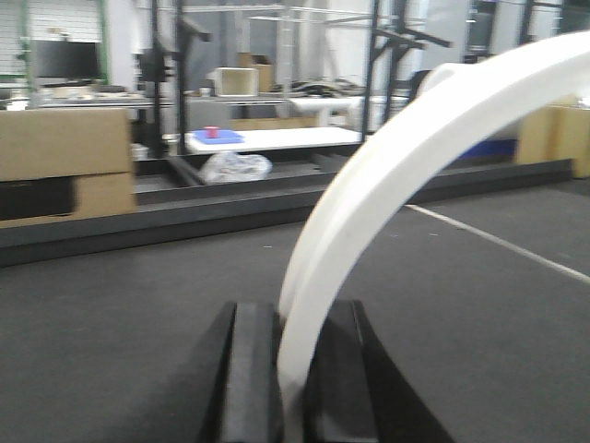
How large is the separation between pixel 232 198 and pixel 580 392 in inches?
32.93

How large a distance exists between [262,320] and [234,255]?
2.839 ft

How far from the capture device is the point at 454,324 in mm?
726

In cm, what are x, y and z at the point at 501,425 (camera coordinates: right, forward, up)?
(25.3, 53.3, -26.1)

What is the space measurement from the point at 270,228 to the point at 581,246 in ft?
2.325

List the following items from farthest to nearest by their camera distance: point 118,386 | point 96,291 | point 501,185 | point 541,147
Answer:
1. point 541,147
2. point 501,185
3. point 96,291
4. point 118,386

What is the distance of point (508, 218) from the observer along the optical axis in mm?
1208

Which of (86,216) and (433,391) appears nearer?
(433,391)

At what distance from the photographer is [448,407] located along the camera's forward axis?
0.560 m

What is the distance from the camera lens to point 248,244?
3.326ft

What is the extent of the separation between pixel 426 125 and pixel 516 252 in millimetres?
1040

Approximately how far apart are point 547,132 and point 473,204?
1.776ft

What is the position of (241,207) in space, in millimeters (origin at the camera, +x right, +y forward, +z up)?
(-97, 1033, -13)

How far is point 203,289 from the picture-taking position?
0.818m

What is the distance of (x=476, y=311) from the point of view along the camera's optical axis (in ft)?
2.516

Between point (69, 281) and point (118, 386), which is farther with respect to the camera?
point (69, 281)

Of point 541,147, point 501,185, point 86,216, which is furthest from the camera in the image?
point 541,147

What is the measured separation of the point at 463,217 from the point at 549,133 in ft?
2.223

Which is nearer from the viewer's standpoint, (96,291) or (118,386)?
(118,386)

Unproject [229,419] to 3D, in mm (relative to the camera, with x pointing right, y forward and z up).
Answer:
(-9, 77, -37)

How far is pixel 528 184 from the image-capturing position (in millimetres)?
1477

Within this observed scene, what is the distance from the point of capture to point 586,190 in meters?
1.432

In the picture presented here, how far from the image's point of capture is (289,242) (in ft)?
3.351
